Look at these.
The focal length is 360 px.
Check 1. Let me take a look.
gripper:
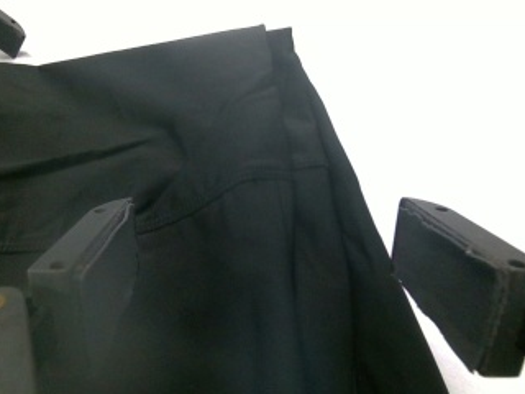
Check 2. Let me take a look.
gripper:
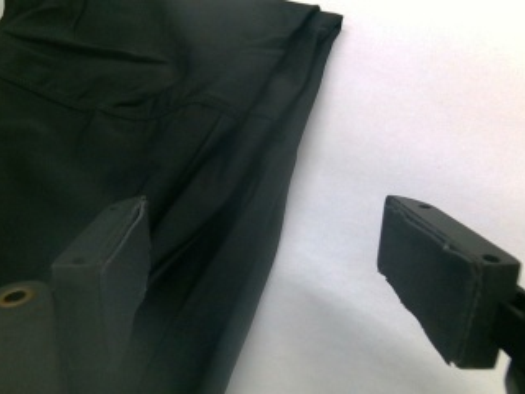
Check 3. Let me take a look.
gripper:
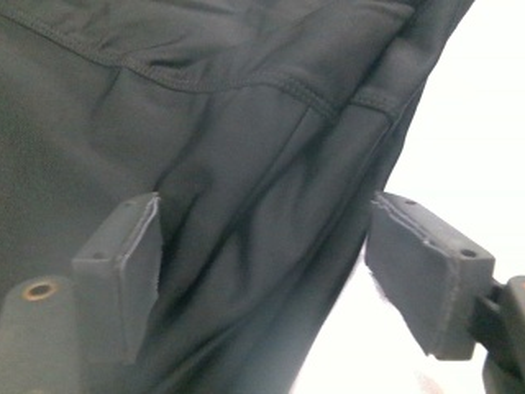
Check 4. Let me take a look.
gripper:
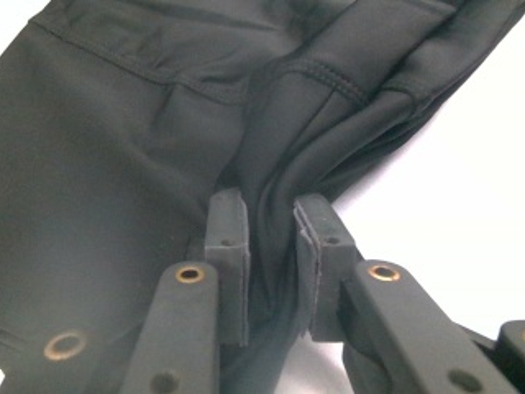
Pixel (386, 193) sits 138 mm from the camera.
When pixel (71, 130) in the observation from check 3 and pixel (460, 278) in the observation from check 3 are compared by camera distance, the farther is pixel (71, 130) in the observation from check 3.
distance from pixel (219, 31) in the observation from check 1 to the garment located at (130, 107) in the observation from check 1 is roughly 80 mm
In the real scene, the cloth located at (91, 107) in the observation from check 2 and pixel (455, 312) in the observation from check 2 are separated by 209 mm, point to point.
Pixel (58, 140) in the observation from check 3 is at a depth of 160 mm.
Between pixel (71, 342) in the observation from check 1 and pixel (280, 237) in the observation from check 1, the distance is 87 mm.
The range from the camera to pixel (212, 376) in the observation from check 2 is 124 mm.
